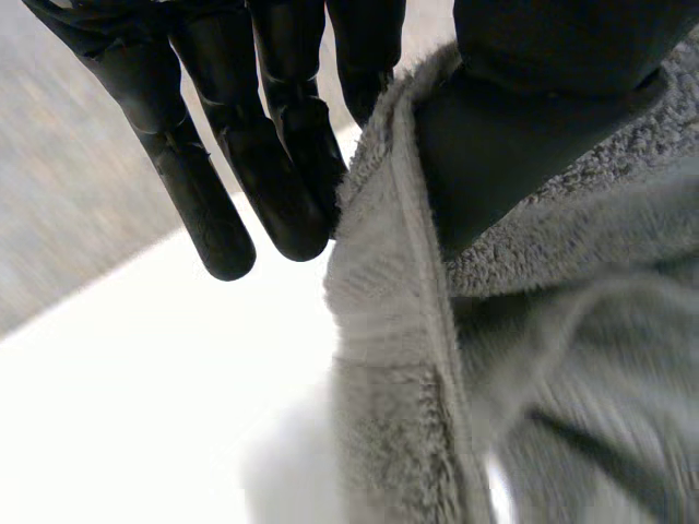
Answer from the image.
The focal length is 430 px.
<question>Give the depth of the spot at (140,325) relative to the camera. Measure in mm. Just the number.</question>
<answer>410</answer>
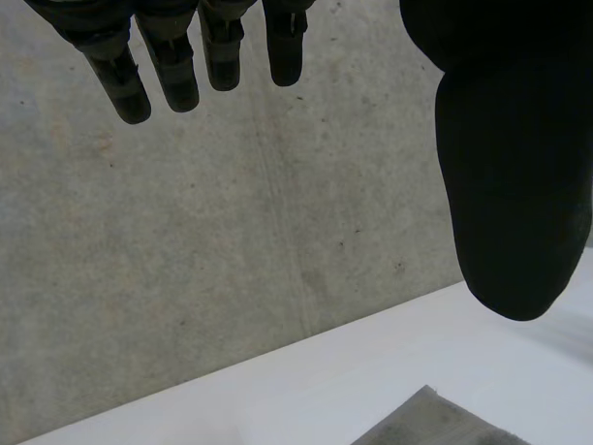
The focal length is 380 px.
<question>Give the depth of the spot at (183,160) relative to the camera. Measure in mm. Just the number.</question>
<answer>615</answer>
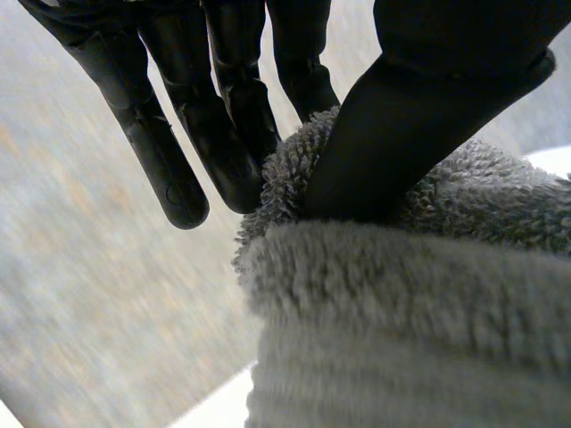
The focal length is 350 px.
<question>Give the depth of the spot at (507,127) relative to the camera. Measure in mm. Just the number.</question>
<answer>915</answer>
